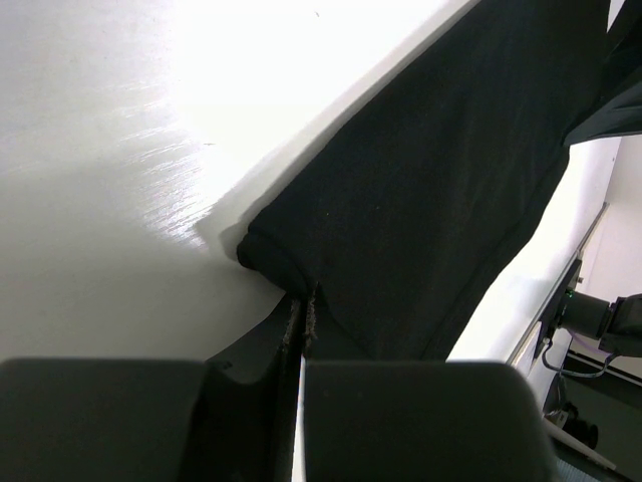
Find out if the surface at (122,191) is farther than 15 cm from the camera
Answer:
no
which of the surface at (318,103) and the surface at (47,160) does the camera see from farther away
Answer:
the surface at (318,103)
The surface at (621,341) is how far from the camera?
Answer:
54.3 cm
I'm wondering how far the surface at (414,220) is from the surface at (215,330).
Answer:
10.3 cm
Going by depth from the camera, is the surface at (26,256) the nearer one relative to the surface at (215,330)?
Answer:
yes
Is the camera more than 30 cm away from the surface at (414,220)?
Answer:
no
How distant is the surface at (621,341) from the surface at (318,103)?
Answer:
61.6 cm
